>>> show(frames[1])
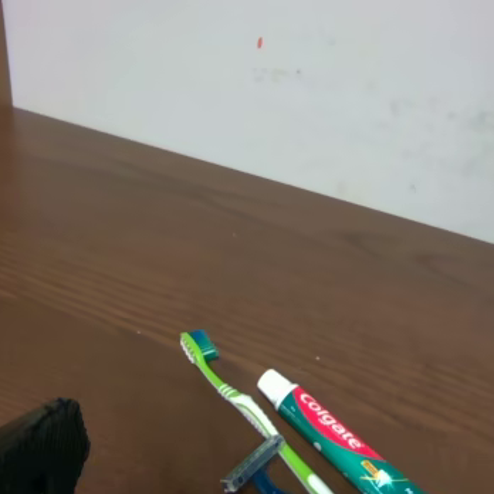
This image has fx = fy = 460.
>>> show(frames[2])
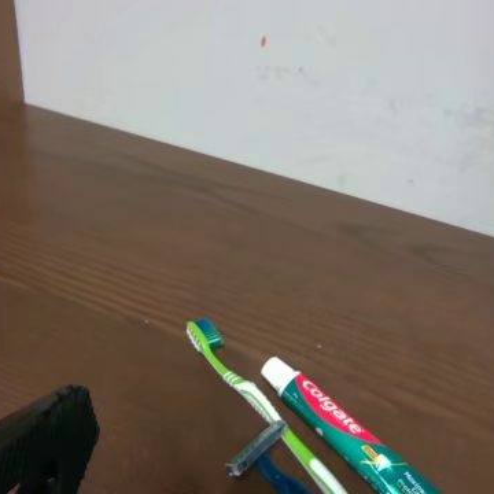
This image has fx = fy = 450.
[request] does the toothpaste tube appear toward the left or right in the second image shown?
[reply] Right
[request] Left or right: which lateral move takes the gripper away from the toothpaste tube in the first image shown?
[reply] Left
